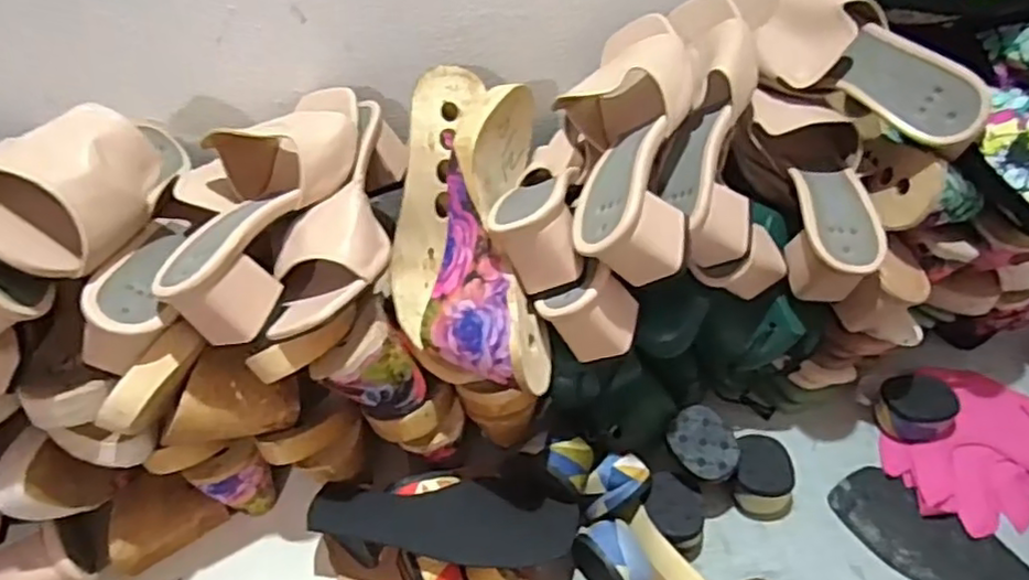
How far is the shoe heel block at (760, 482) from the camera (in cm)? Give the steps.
Endpoints: (762, 434), (762, 520)
Actual size ≈ 7.3 cm
Apparent size = 520 - 434 = 86 px
Focal length ≈ 710 px
Depth = focal length * actual size / apparent size = 710 * 7.3 / 86 = 60.3 cm
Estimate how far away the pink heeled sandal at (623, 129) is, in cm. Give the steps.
Endpoints: (652, 13), (633, 286)
Actual size ≈ 20.0 cm
Apparent size = sqrt((652 - 633)^2 + (286 - 13)^2) = 274 px
Depth = focal length * actual size / apparent size = 710 * 20.0 / 274 = 51.8 cm
